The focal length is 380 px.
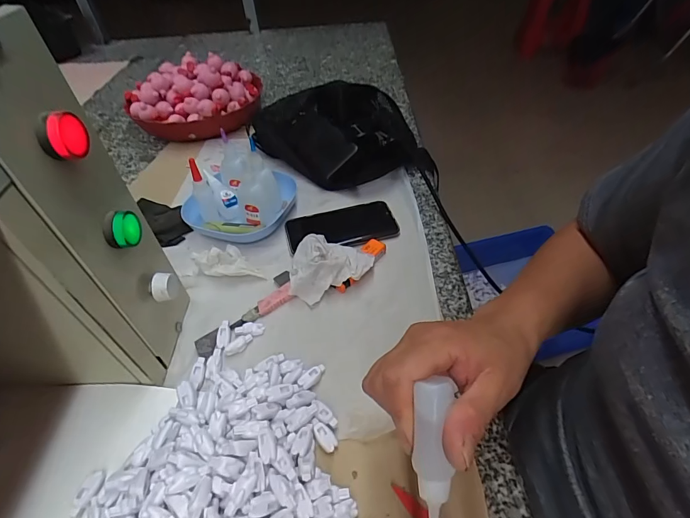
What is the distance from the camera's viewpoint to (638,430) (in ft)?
0.74

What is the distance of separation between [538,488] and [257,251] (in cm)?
36.8

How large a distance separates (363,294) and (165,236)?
27.6 centimetres

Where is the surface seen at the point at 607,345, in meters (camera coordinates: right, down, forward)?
(0.181, 0.060, 0.262)

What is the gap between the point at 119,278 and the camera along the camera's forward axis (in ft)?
0.99

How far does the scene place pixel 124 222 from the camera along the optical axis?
291mm

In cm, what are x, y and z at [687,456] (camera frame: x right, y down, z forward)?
(18.2, 10.4, 20.1)

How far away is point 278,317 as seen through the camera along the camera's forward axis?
40.2 centimetres

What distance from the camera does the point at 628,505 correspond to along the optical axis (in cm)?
24.3

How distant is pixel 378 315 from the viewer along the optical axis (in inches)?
15.53

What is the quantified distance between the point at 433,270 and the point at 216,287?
24.9cm

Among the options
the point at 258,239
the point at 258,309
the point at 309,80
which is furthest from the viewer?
the point at 309,80

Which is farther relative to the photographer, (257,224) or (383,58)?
(383,58)

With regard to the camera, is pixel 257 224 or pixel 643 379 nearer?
pixel 643 379

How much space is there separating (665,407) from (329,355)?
250 mm

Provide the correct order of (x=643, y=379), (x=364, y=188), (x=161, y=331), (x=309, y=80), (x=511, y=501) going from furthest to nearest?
(x=309, y=80) → (x=364, y=188) → (x=161, y=331) → (x=511, y=501) → (x=643, y=379)

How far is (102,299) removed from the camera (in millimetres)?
277

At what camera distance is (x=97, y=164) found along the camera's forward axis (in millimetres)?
284

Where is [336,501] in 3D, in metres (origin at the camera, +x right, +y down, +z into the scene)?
(-0.006, 0.178, 0.279)

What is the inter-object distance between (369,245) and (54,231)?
0.30 m

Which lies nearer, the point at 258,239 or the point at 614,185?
the point at 614,185

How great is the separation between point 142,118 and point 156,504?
1.992 ft

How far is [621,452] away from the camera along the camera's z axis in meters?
0.24
